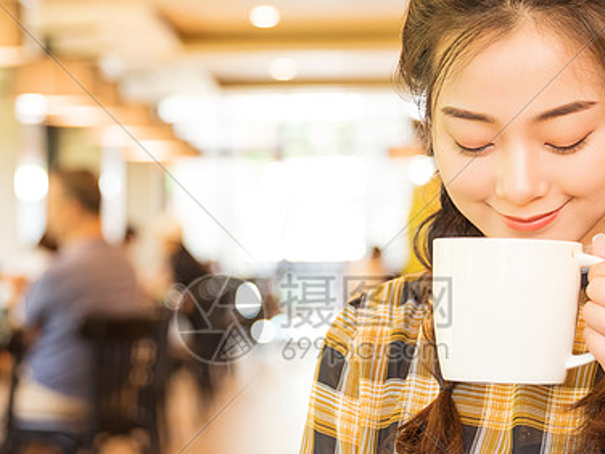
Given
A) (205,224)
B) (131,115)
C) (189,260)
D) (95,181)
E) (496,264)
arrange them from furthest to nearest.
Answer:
(95,181), (189,260), (131,115), (205,224), (496,264)

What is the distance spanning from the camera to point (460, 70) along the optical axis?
33.9 inches

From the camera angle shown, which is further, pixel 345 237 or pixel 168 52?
pixel 168 52

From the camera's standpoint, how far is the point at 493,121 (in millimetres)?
842

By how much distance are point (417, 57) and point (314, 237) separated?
145 mm

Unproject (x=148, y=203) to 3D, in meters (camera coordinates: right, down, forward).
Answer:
(-0.15, -0.02, 1.31)

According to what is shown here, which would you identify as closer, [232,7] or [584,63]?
[584,63]

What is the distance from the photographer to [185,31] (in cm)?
1192

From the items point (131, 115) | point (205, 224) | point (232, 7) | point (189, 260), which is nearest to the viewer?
point (205, 224)

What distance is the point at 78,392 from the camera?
4.55 metres

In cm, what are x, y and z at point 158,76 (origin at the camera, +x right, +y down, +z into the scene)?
(-20, -21, 192)

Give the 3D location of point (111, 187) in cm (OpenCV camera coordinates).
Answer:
(-19, -4, 138)

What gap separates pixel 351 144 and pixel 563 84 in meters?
0.28

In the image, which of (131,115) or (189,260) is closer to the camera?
(131,115)

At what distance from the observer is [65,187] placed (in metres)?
4.84

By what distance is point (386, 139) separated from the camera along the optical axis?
1.09 meters

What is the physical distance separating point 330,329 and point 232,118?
0.26 metres

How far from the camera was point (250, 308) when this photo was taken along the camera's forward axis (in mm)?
932

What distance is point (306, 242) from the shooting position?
0.95 m

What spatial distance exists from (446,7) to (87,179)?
13.0 feet

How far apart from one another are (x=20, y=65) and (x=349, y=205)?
9.67 ft

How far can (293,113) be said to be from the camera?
111 cm

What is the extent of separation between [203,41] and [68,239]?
7250mm
